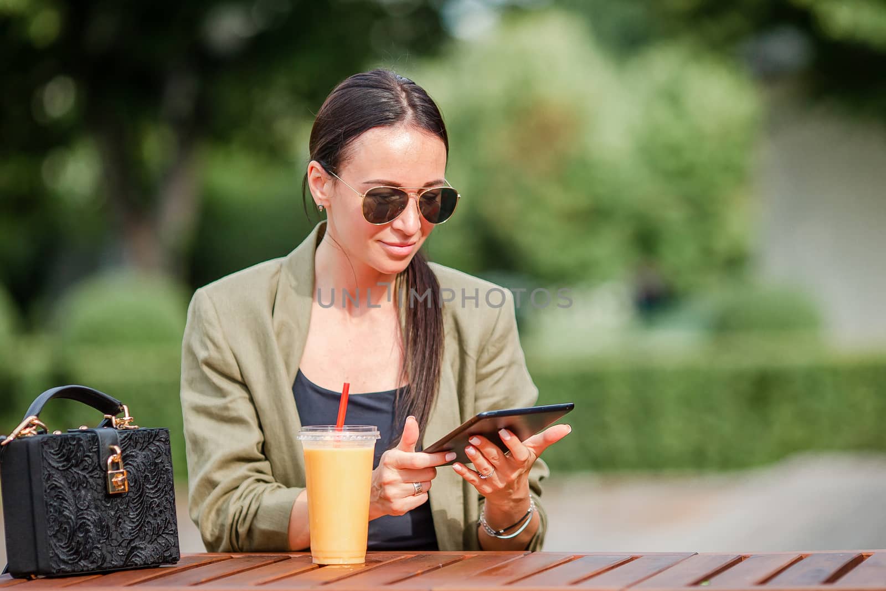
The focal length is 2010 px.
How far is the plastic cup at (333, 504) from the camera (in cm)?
390.4
